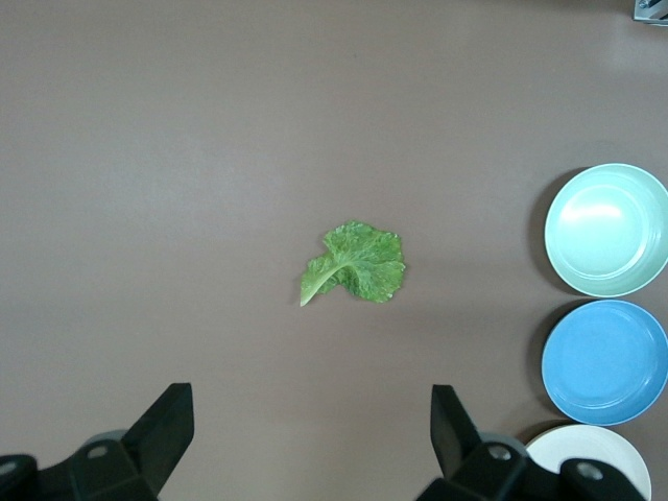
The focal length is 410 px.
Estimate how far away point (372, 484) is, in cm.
64.6
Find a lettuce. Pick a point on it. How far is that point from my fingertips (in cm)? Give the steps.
Where the fingertips would meet: pixel (311, 408), depth ≈ 16.4 cm
Lettuce: pixel (355, 263), depth ≈ 60.5 cm
Ahead = object depth − fingertip depth = 60.5 − 16.4 = 44.1 cm
Right of the fingertips ≈ 3.7 cm
Down from the fingertips ≈ -5.0 cm
Distance = √(ahead² + right² + down²) = √(44.1² + 3.7² + (-5.0)²) = 44.5 cm
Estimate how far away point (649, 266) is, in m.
0.604
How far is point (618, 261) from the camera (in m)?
0.612
